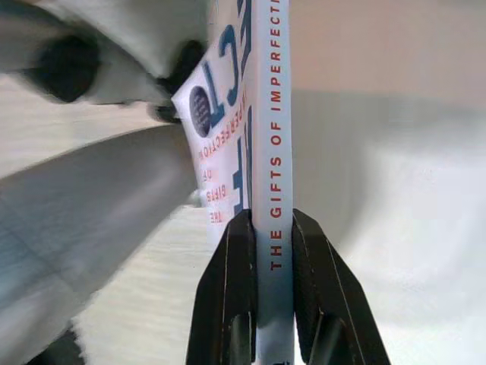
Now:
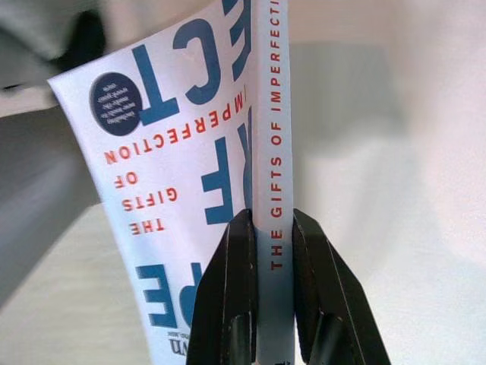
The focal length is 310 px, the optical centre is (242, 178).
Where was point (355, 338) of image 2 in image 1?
on the gripper
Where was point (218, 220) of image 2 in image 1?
hidden
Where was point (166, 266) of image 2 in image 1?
hidden
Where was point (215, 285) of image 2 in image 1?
on the gripper
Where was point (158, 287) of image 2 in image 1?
hidden
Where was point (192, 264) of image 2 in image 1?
hidden
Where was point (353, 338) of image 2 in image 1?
on the gripper
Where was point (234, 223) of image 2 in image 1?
on the gripper
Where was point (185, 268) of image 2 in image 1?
hidden
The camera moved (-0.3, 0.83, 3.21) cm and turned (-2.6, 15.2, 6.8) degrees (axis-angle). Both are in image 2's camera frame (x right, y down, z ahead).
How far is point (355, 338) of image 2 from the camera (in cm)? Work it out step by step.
In image 1: it moves with the camera, so can't triangulate
Depth ≈ 6.0 cm
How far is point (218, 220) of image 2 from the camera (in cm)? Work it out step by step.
In image 1: hidden, so can't triangulate
Depth ≈ 15.5 cm
